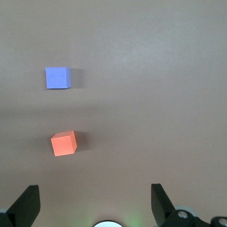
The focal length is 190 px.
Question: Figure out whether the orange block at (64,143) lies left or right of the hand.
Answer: Left!

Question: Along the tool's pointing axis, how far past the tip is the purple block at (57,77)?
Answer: 40.8 cm or so.

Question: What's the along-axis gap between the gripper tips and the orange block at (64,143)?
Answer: 42.5 cm along the approach axis.

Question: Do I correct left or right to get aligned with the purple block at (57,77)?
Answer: Left, that's it.

